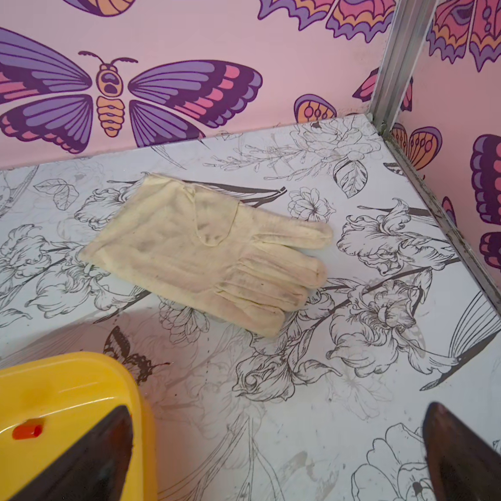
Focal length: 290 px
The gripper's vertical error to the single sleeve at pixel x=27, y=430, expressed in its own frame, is 12.4 cm down.
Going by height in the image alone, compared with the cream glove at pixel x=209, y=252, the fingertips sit lower.
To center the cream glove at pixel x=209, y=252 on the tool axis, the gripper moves 7.4 cm to the left and 5.2 cm down.
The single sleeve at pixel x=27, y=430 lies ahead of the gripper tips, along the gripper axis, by 8.1 cm.
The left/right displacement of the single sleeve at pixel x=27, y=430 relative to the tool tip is 19.1 cm to the left.
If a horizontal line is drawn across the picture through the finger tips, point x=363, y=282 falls above it.
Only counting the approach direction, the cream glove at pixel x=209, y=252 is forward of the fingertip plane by 22.3 cm.
